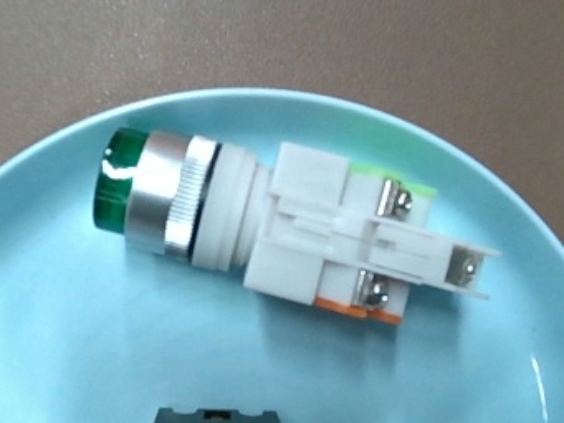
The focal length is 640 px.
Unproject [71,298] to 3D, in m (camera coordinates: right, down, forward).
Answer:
(-0.052, 0.022, 0.157)

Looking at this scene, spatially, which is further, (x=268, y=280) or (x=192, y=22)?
(x=192, y=22)

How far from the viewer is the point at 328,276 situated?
130 millimetres

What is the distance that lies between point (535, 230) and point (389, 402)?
55 mm

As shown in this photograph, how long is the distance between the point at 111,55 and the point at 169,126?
0.098 ft

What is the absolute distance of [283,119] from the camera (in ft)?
0.483

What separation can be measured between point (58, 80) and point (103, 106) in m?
0.013

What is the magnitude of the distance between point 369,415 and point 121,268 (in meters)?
0.073

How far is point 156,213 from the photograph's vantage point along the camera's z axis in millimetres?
133

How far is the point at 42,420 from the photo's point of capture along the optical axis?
156mm

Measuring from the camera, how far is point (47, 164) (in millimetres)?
146

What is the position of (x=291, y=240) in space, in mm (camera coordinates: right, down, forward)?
(2, 6, 129)

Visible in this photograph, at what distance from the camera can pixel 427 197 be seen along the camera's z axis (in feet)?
0.444

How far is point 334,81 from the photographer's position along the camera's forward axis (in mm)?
164

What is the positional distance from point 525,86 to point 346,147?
0.054 meters

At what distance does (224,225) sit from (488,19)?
0.090m

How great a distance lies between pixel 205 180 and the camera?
0.436ft

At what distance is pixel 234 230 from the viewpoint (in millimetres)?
132

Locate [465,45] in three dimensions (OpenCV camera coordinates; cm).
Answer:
(4.7, -4.2, 16.7)

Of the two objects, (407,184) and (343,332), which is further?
(343,332)

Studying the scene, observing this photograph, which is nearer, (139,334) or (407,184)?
(407,184)
